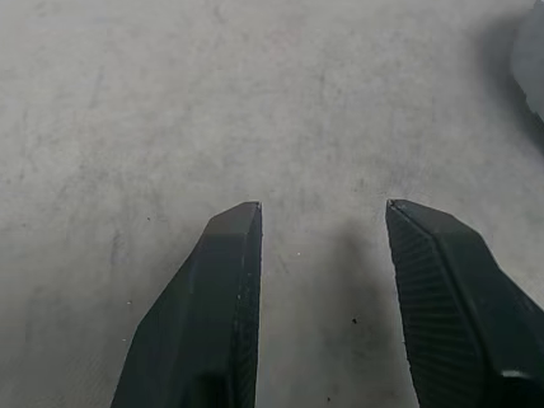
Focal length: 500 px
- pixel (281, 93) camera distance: 122 millimeters
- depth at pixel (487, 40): 141 millimeters
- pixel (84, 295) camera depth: 87 millimeters
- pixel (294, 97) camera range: 121 millimeters
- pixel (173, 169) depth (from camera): 106 millimeters
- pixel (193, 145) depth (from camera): 110 millimeters
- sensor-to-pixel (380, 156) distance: 112 millimeters
